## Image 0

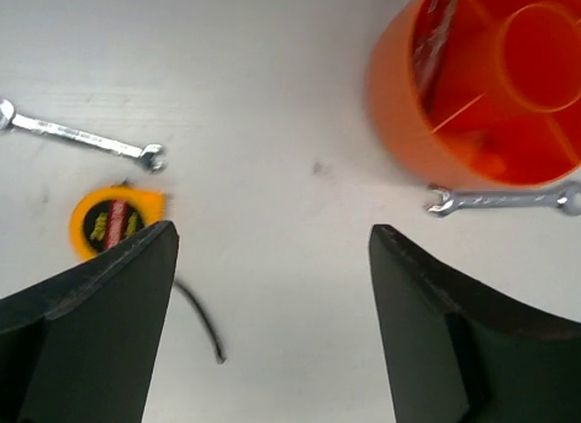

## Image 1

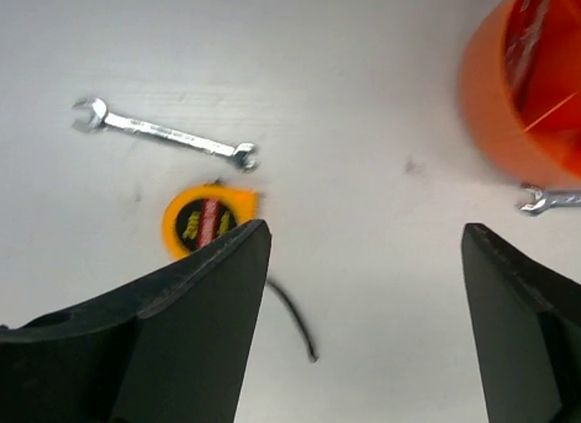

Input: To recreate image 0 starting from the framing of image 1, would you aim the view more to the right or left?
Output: right
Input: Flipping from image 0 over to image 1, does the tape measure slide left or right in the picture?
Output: right
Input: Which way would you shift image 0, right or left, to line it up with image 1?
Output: right
